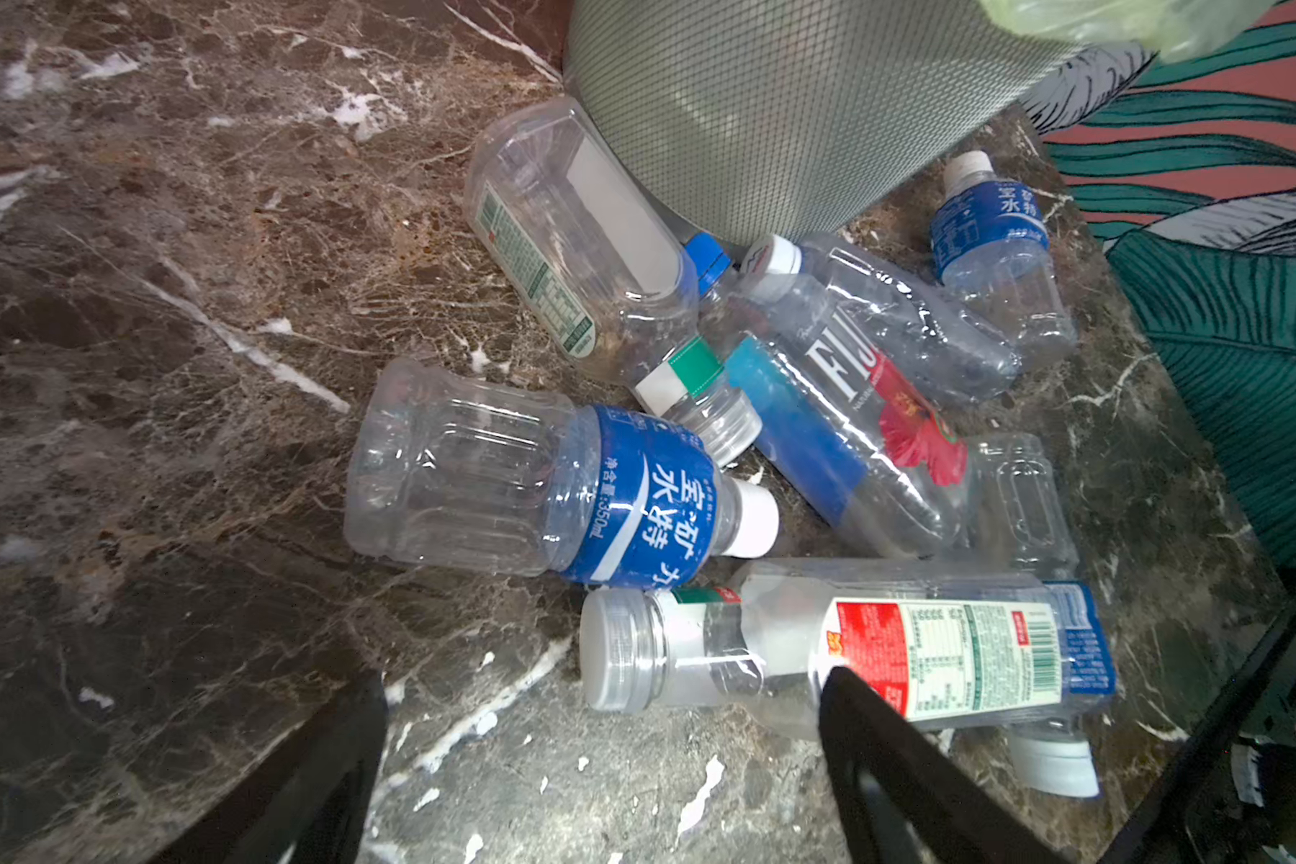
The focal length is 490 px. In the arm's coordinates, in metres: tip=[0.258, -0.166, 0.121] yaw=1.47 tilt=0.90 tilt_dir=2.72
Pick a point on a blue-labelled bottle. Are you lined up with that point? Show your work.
Blue-labelled bottle: pixel (495, 478)
Where the gripper would land, going straight down: (490, 658)
Gap right in the picture ≈ -0.013 m
Gap up in the picture ≈ 0.052 m
Picture right, in the arm's axes = (cos(yaw), sin(yaw)) = (cos(1.47), sin(1.47)) = (0.101, 0.995)
Picture up, in the arm's axes = (-sin(yaw), cos(yaw)) = (-0.995, 0.101)
Move = gap right * picture right + gap up * picture up = -0.013 * (0.101, 0.995) + 0.052 * (-0.995, 0.101) = (-0.053, -0.008) m
New position = tip + move = (0.258, -0.166) + (-0.053, -0.008) = (0.205, -0.174) m
Distance to move = sqrt((-0.053)^2 + (-0.008)^2) = 0.054 m
Lined up (within 0.02 m)? 0.054 >= 0.02, so no
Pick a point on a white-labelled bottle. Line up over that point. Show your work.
White-labelled bottle: pixel (567, 226)
Where the gripper would land, going straight down: (490, 658)
Gap right in the picture ≈ 0.010 m
Gap up in the picture ≈ 0.153 m
Picture right, in the arm's axes = (cos(yaw), sin(yaw)) = (cos(1.47), sin(1.47)) = (0.101, 0.995)
Picture up, in the arm's axes = (-sin(yaw), cos(yaw)) = (-0.995, 0.101)
Move = gap right * picture right + gap up * picture up = 0.010 * (0.101, 0.995) + 0.153 * (-0.995, 0.101) = (-0.151, 0.025) m
New position = tip + move = (0.258, -0.166) + (-0.151, 0.025) = (0.107, -0.141) m
Distance to move = sqrt((-0.151)^2 + 0.025^2) = 0.153 m
Lined up before the move (within 0.02 m)? 0.153 >= 0.02, so no
